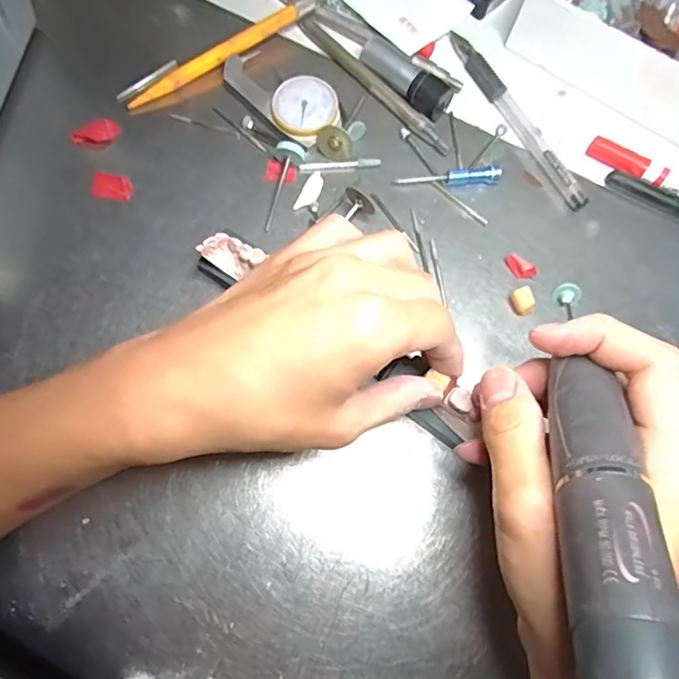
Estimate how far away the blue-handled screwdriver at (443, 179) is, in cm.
30.2
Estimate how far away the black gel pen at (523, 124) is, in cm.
31.1
